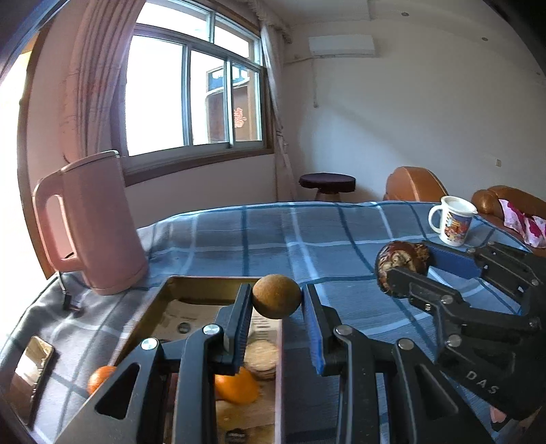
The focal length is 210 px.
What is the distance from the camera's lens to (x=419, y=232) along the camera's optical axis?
417 millimetres

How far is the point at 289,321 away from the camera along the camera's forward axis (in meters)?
0.23

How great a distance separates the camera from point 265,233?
40.7cm

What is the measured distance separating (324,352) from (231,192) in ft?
5.94

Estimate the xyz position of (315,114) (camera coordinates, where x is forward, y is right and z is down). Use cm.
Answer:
(226.2, 50.4, -149.8)

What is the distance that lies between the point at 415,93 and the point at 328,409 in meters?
2.83

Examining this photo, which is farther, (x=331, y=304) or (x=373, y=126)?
(x=373, y=126)

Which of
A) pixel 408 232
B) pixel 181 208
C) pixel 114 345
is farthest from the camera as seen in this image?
pixel 181 208

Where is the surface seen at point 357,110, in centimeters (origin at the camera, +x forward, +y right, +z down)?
(203.5, 97.8, -148.4)

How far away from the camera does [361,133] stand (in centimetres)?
214.0

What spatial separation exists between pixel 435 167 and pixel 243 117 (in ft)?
7.60

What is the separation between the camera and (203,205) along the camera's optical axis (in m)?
1.49

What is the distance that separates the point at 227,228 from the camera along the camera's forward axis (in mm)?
410

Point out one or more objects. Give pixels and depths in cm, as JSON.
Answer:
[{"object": "open tin", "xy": [204, 285], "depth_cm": 24.7}, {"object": "round brown fruit", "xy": [277, 296], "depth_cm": 10.5}]

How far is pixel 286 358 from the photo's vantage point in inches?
7.33

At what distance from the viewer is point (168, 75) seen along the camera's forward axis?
0.99m

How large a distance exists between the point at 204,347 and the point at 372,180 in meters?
2.67

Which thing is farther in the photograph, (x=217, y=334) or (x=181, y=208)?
(x=181, y=208)
